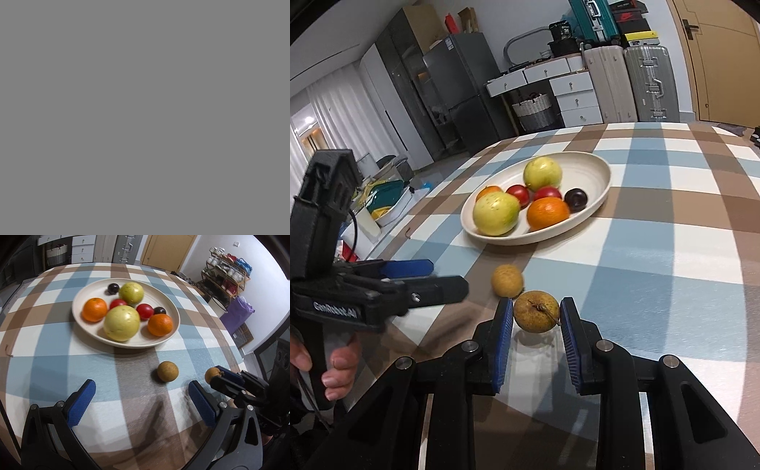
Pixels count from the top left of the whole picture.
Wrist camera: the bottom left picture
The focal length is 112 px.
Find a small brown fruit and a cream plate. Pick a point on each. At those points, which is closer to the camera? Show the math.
Small brown fruit: at (167, 371), depth ≈ 13.3 cm
Cream plate: at (168, 301), depth ≈ 22.8 cm
Compare the depths: 13.3 < 22.8
Closer: small brown fruit
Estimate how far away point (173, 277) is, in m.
0.44
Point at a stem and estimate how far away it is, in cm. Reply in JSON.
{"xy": [222, 373], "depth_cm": 12.5}
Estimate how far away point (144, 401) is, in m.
0.13
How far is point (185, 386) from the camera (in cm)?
15.5
